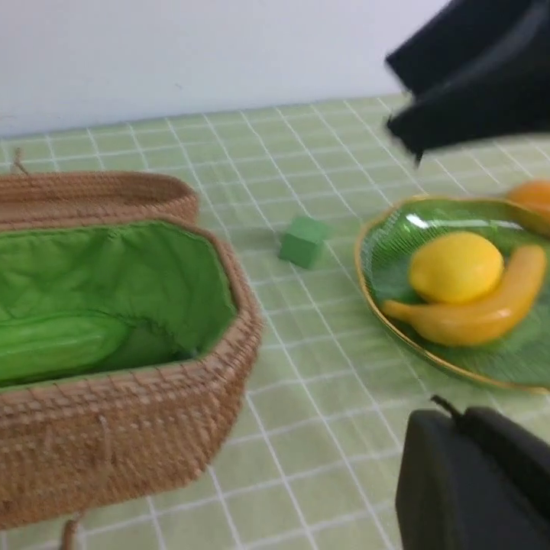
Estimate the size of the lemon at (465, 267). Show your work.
True size ≈ 7.7 cm
Endpoints: (409, 267), (503, 267)
Apparent size = 503 − 409 = 94 px
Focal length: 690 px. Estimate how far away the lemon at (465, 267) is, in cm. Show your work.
Depth = focal length × true size / apparent size = 690 × 7.7 / 94 = 56.5 cm
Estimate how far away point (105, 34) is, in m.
0.75
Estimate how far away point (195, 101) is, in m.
0.84
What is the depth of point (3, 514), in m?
0.41
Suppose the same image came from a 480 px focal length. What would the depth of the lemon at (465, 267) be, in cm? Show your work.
Depth = focal length × true size / apparent size = 480 × 7.7 / 94 = 39.3 cm
